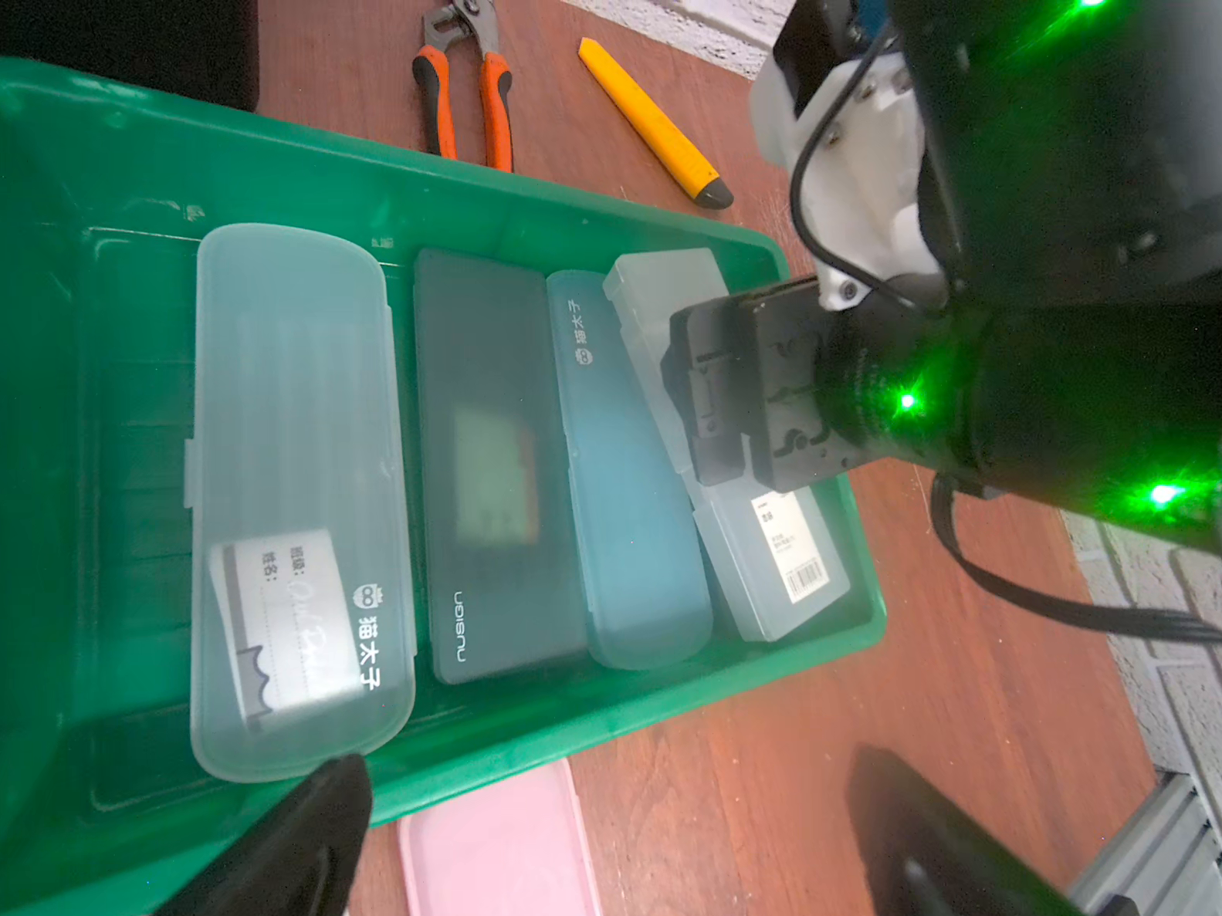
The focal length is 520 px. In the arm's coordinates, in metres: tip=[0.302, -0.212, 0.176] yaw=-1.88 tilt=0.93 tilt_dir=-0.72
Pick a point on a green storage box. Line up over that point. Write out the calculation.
Green storage box: pixel (55, 815)
Going straight down, the gripper lands at: (458, 724)
Error right in the image ≈ -0.118 m
Error up in the image ≈ -0.021 m
Image right, in the arm's axes = (cos(yaw), sin(yaw)) = (cos(-1.88), sin(-1.88)) = (-0.304, -0.953)
Image up, in the arm's axes = (-sin(yaw), cos(yaw)) = (0.953, -0.304)
Move = error right × image right + error up × image up = -0.118 × (-0.304, -0.953) + (-0.021) × (0.953, -0.304) = (0.016, 0.119) m
New position = tip + move = (0.302, -0.212) + (0.016, 0.119) = (0.318, -0.093) m
Length of the move = √(0.016² + 0.119²) = 0.120 m
Lined up already (within 0.02 m)? 0.120 ≥ 0.02, so no
